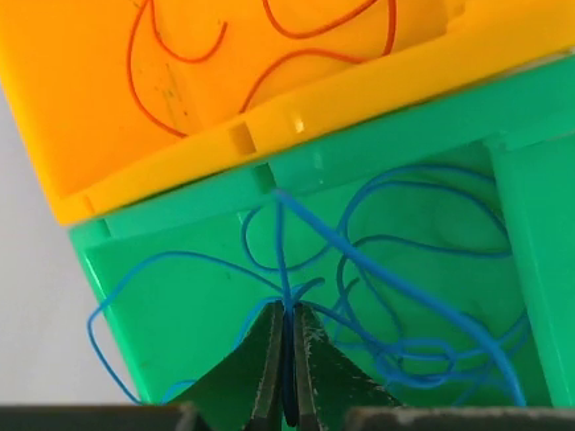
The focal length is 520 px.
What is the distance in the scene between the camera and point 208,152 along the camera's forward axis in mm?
125

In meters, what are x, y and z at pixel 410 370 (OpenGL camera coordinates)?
(0.050, -0.063, -0.205)

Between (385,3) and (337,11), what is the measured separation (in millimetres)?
19

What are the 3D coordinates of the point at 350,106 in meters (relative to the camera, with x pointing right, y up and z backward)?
(0.013, 0.021, -0.104)

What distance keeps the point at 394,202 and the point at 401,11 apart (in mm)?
64

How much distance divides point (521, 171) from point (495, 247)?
0.199 ft

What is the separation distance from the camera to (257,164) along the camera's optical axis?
11.7 centimetres

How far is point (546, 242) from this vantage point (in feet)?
0.376

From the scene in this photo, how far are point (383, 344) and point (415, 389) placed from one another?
0.86 inches

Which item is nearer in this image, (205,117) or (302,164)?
(302,164)

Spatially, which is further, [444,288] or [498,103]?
[444,288]

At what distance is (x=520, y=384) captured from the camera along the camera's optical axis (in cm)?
17.5

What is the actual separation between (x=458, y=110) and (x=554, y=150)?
2.4cm

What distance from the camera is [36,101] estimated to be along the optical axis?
19.6 centimetres

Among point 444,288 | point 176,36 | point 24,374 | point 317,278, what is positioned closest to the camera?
point 444,288

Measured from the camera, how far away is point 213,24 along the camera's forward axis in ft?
0.712

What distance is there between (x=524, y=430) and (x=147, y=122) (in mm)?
215

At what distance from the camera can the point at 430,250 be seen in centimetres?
18.4

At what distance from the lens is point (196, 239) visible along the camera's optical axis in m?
0.228

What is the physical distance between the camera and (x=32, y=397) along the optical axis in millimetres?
346

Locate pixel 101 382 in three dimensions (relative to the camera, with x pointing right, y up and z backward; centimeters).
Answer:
(-13.7, -12.3, -37.4)

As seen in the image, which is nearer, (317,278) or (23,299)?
(317,278)

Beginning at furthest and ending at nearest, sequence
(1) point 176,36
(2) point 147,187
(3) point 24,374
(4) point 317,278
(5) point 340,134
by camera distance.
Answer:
(3) point 24,374 → (1) point 176,36 → (4) point 317,278 → (2) point 147,187 → (5) point 340,134
